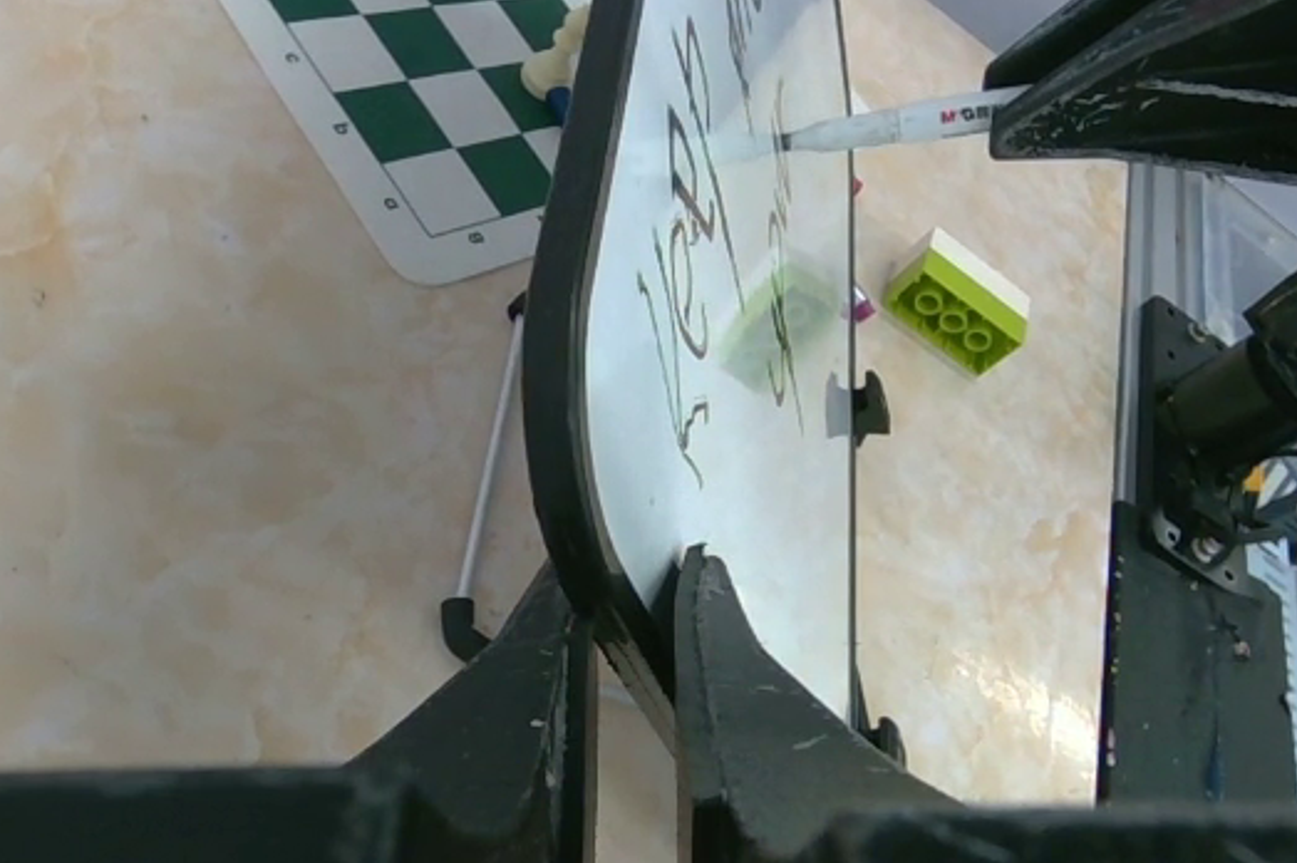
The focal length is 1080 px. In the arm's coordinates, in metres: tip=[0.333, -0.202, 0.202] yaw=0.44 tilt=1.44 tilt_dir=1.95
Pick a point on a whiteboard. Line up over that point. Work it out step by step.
Whiteboard: at (690, 358)
Going straight down, the gripper lands at: (632, 586)
Offset right in the picture ~ 0.003 m
Offset up in the picture ~ 0.032 m
Picture right, in the arm's axes = (cos(yaw), sin(yaw)) = (cos(0.44), sin(0.44)) = (0.905, 0.426)
Picture up, in the arm's axes = (-sin(yaw), cos(yaw)) = (-0.426, 0.905)
Move = offset right * picture right + offset up * picture up = 0.003 * (0.905, 0.426) + 0.032 * (-0.426, 0.905) = (-0.011, 0.030) m
Target = tip + move = (0.333, -0.202) + (-0.011, 0.030) = (0.322, -0.172) m
Distance to move = sqrt((-0.011)**2 + 0.030**2) = 0.032 m
Lined up before the move (within 0.02 m)? 0.032 >= 0.02, so no
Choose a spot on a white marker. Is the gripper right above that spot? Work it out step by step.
White marker: at (946, 117)
Going straight down, the gripper lands at: (632, 586)
Offset right in the picture ~ 0.093 m
Offset up in the picture ~ 0.152 m
Picture right, in the arm's axes = (cos(yaw), sin(yaw)) = (cos(0.44), sin(0.44)) = (0.905, 0.426)
Picture up, in the arm's axes = (-sin(yaw), cos(yaw)) = (-0.426, 0.905)
Move = offset right * picture right + offset up * picture up = 0.093 * (0.905, 0.426) + 0.152 * (-0.426, 0.905) = (0.019, 0.177) m
Target = tip + move = (0.333, -0.202) + (0.019, 0.177) = (0.352, -0.025) m
Distance to move = sqrt(0.019**2 + 0.177**2) = 0.178 m
Lined up (within 0.02 m)? 0.178 >= 0.02, so no
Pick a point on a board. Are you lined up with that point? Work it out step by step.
Board: at (393, 30)
Going straight down, the gripper lands at: (632, 586)
Offset right in the picture ~ -0.027 m
Offset up in the picture ~ 0.331 m
Picture right, in the arm's axes = (cos(yaw), sin(yaw)) = (cos(0.44), sin(0.44)) = (0.905, 0.426)
Picture up, in the arm's axes = (-sin(yaw), cos(yaw)) = (-0.426, 0.905)
Move = offset right * picture right + offset up * picture up = -0.027 * (0.905, 0.426) + 0.331 * (-0.426, 0.905) = (-0.165, 0.288) m
Target = tip + move = (0.333, -0.202) + (-0.165, 0.288) = (0.168, 0.086) m
Distance to move = sqrt((-0.165)**2 + 0.288**2) = 0.332 m
Lined up (within 0.02 m)? 0.332 >= 0.02, so no
